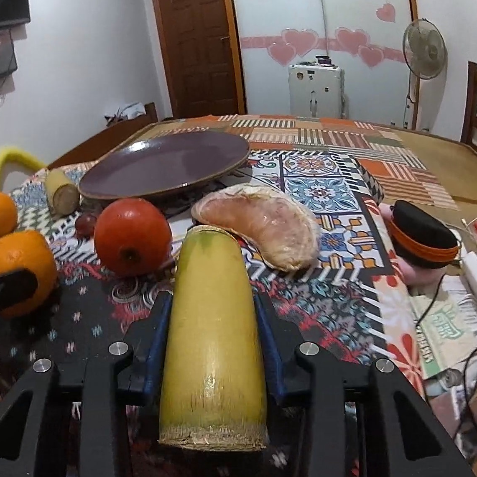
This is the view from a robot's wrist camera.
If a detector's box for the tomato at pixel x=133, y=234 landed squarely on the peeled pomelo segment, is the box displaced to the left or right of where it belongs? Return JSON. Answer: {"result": "right"}
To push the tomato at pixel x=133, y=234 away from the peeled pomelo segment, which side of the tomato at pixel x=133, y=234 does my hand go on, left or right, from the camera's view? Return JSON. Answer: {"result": "right"}
